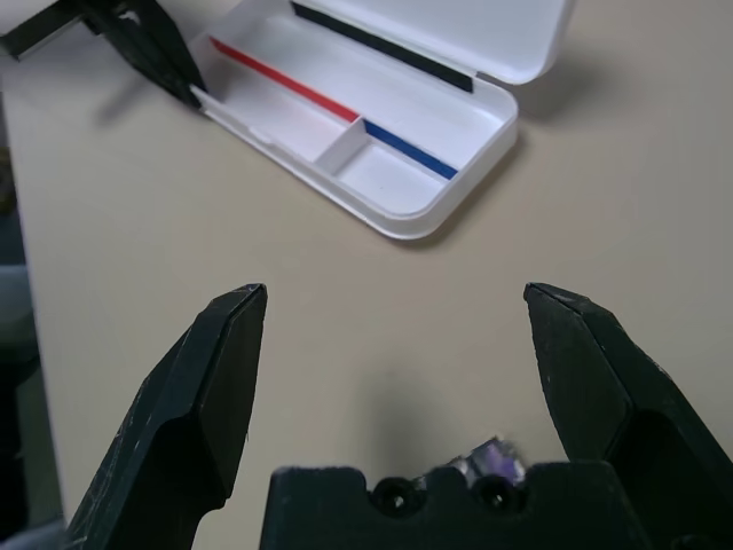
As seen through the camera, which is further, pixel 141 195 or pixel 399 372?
pixel 141 195

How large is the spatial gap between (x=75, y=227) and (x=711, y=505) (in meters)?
0.276

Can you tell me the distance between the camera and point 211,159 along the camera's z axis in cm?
24.1

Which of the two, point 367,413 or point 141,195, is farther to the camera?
point 141,195

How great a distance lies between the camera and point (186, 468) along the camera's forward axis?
3.06 inches

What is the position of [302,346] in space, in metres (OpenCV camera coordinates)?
(-0.023, 0.030, 0.187)

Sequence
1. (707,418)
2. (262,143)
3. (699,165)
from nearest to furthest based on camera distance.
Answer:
1. (707,418)
2. (699,165)
3. (262,143)

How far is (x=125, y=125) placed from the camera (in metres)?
0.268

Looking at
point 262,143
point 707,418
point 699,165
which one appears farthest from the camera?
point 262,143

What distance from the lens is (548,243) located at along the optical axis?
0.186 m

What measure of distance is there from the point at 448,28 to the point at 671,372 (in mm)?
182

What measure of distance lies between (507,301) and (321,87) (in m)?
0.157

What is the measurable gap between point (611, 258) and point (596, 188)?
3.4 cm

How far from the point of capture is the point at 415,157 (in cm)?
21.7

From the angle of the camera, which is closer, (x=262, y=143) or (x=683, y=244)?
(x=683, y=244)

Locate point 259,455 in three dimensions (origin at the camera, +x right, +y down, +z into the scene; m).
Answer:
(-0.038, 0.069, 0.171)

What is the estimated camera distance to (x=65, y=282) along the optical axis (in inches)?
8.89

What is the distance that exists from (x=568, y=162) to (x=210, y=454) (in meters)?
0.190

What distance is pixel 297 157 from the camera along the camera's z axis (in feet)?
0.685

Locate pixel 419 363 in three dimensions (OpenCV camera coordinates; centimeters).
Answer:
(2.4, 3.5, 17.5)

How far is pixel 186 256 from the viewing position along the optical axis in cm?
21.7

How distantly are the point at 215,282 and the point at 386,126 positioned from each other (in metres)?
0.113

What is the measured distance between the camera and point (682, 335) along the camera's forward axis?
161 millimetres
